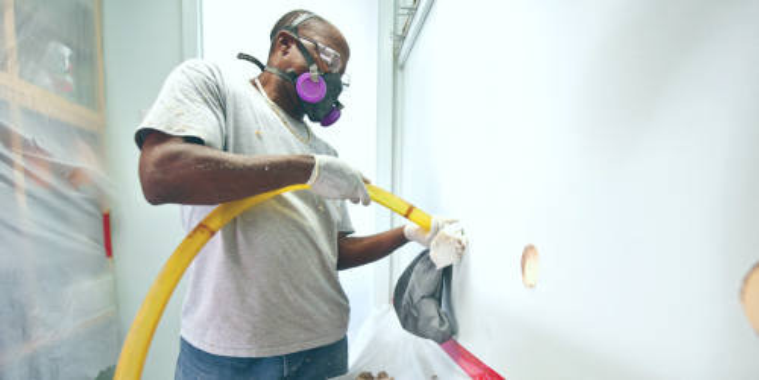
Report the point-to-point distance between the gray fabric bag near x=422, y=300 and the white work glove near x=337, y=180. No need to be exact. 357 mm
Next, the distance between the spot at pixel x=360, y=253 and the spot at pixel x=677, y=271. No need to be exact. 705 mm
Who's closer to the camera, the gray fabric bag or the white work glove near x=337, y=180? The white work glove
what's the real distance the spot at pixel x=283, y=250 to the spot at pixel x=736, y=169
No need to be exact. 716 mm
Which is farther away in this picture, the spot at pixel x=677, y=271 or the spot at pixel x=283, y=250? The spot at pixel x=283, y=250
